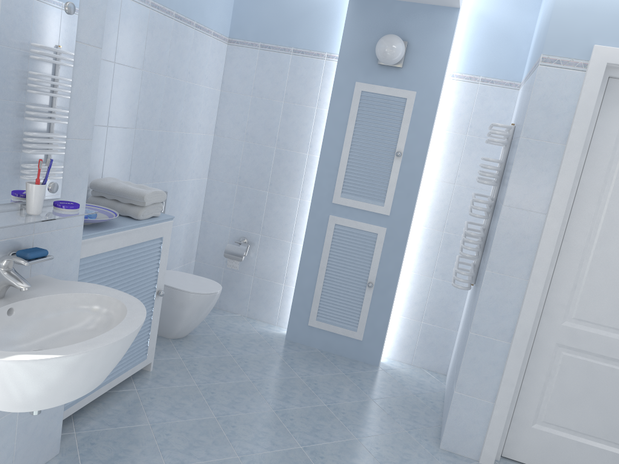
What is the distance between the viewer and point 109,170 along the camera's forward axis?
2968 millimetres

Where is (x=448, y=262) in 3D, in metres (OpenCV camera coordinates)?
(0.96, 0.21, 3.70)

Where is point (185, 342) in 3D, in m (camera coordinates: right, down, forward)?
(-0.82, 0.73, 3.54)

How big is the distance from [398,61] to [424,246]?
1.26 metres

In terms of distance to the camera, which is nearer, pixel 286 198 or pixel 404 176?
pixel 404 176

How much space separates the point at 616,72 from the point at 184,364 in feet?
9.10

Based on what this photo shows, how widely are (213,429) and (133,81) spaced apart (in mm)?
1916

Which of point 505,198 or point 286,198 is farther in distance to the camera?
point 286,198

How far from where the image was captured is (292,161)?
12.9ft

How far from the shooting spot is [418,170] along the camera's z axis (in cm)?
348

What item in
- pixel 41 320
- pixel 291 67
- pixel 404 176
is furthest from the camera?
pixel 291 67

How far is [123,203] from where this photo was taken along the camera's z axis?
8.84ft

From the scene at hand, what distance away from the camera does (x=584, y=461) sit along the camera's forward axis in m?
2.77

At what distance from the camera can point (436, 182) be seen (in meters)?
3.65

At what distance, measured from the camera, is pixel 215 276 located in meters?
4.23

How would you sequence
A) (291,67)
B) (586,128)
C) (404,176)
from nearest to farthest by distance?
(586,128)
(404,176)
(291,67)

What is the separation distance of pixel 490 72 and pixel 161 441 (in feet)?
9.53

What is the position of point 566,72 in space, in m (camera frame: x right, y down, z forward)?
(1.17, -0.73, 2.45)

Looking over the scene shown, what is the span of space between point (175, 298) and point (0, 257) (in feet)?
5.72

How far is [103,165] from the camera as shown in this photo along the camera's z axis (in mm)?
2908

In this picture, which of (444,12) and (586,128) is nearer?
(586,128)

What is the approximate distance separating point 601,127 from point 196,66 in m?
2.46

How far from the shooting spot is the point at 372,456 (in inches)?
105
